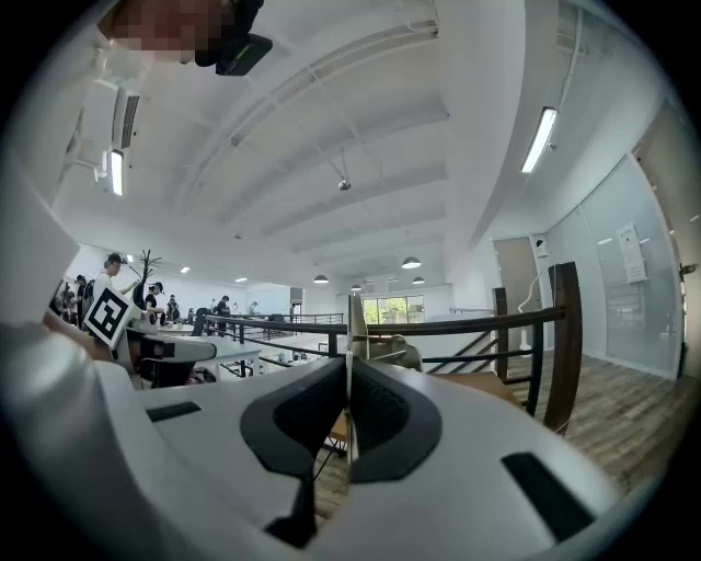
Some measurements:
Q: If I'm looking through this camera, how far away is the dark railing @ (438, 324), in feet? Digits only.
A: 3.0
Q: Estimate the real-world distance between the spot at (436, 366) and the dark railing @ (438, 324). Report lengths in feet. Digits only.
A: 5.6
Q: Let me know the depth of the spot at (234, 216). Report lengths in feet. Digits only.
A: 12.1
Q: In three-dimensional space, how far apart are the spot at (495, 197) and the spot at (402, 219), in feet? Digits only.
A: 10.5
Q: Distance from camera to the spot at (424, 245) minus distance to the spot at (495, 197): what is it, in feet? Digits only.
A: 14.0
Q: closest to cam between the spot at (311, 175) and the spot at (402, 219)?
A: spot at (311, 175)
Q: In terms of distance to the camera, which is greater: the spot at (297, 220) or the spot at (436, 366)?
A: spot at (297, 220)
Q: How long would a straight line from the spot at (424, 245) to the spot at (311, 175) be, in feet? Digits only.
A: 14.4
